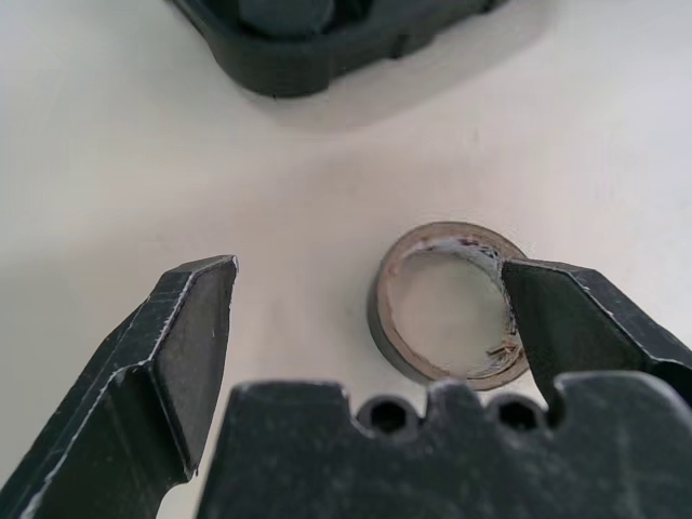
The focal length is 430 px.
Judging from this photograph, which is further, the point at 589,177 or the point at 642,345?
the point at 589,177

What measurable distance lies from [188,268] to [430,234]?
71mm

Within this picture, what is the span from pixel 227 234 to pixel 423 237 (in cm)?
5.9

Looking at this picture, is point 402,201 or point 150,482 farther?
point 402,201

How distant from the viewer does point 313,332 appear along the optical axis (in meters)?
0.12

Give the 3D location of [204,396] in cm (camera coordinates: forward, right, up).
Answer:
(7.5, -2.4, -2.5)

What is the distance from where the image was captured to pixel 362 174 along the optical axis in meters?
0.14

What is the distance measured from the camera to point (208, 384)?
3.04 inches

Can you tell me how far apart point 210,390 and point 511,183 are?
0.12 m

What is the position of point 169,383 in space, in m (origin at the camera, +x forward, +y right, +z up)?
(0.063, -0.026, -0.019)

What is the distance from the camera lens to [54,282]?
0.12 metres

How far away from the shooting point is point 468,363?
0.407 ft

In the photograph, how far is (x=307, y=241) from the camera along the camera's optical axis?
134 mm

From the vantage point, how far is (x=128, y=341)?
0.06 metres

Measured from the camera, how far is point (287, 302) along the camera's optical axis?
0.414 ft

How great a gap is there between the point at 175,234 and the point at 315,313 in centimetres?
4.9

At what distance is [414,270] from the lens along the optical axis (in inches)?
5.24

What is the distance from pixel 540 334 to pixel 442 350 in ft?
0.13

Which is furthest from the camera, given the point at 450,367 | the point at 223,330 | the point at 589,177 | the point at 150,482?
the point at 589,177

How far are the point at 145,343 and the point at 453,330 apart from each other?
0.09 m

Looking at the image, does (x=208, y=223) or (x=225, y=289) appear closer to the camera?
(x=225, y=289)

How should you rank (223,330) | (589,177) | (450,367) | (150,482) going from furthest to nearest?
1. (589,177)
2. (450,367)
3. (223,330)
4. (150,482)

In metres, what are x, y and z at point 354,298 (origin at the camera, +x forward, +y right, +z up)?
(0.129, 0.004, -0.013)
